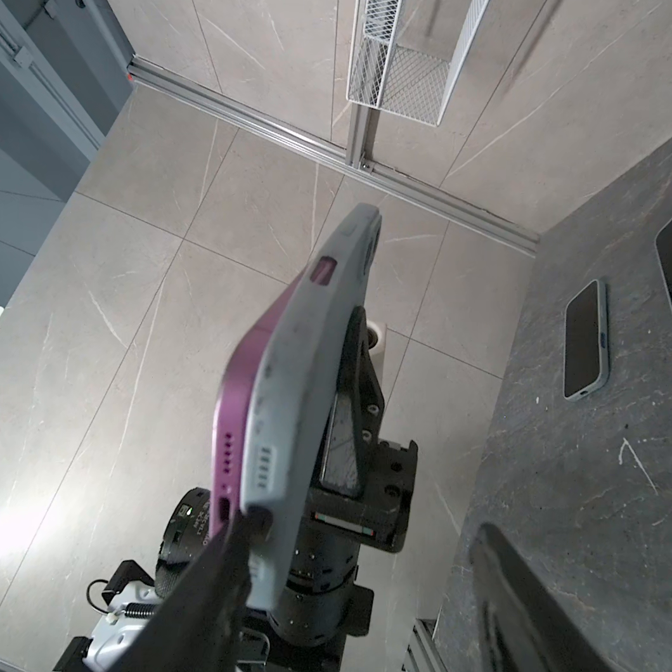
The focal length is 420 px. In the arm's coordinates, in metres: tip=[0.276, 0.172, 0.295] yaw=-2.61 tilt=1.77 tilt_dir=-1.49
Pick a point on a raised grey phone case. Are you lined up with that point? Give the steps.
Raised grey phone case: at (304, 364)
Spot straight below the gripper: (354, 541)
Gap right in the image ≈ 0.031 m (as if seen from straight overhead; perspective puts the point's pixel left of the landing spot)
Gap up in the image ≈ -0.010 m (as if seen from straight overhead; perspective puts the point's pixel above the landing spot)
Image right, in the arm's axes = (cos(yaw), sin(yaw)) = (cos(-2.61), sin(-2.61)) = (-0.862, -0.507)
Image up, in the arm's axes = (-sin(yaw), cos(yaw)) = (0.507, -0.862)
Move = gap right · image right + gap up · image up = 0.031 · (-0.862, -0.507) + (-0.010) · (0.507, -0.862) = (-0.032, -0.007) m
Target = tip + move = (0.276, 0.172) + (-0.032, -0.007) = (0.244, 0.165) m
Distance to move = √((-0.032)² + (-0.007)²) = 0.033 m
Lined up (within 0.02 m)? 0.033 ≥ 0.02, so no
